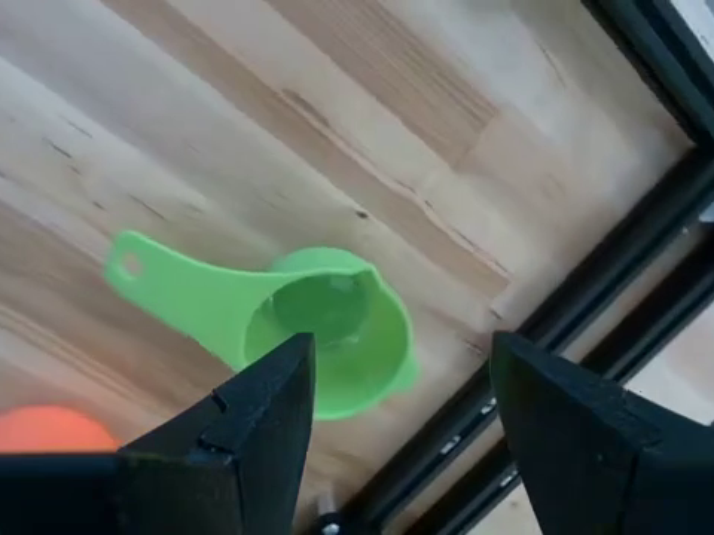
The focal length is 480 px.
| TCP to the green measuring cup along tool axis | 0.146 meters |
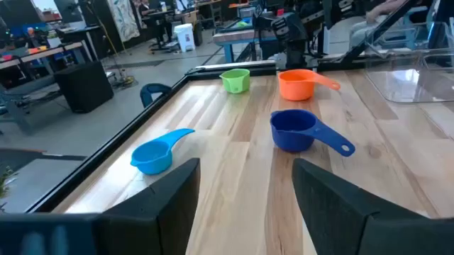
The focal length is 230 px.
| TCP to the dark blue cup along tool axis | 0.284 meters |
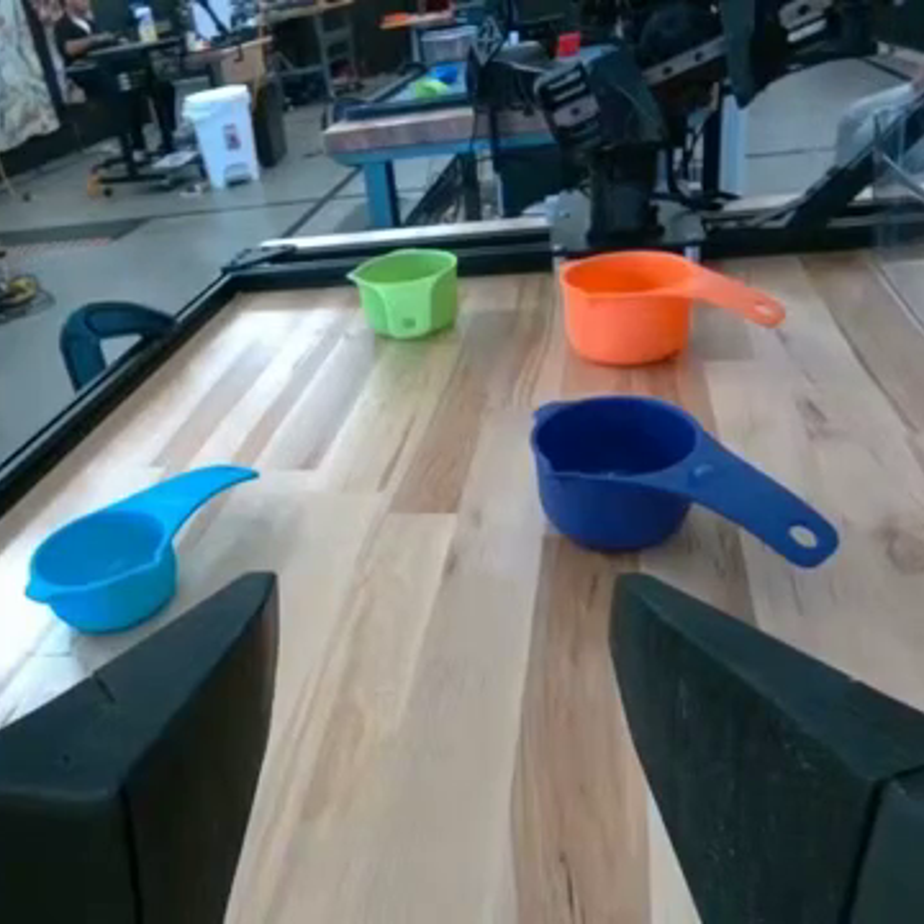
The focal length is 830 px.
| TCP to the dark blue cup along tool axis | 0.230 meters |
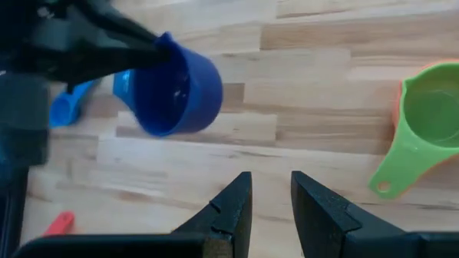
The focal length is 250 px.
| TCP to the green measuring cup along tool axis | 0.150 meters |
